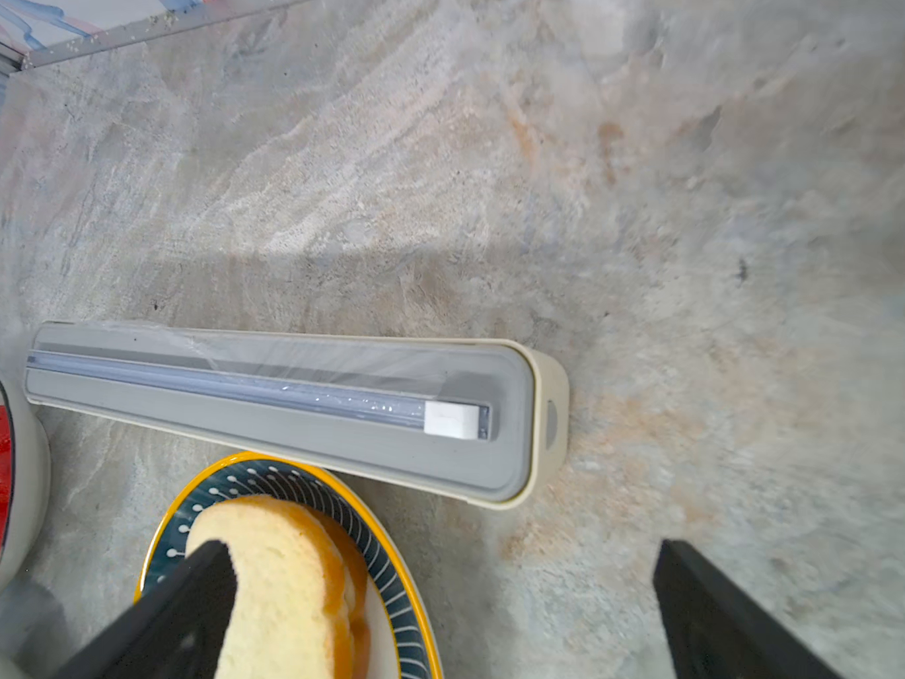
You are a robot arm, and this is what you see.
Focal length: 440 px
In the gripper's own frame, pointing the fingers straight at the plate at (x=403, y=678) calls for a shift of 2.3 cm left and 13.2 cm down.
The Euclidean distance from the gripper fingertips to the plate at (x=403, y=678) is 14.0 cm.
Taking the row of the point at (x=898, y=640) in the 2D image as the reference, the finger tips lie above it.
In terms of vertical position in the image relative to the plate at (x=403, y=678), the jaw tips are further up.
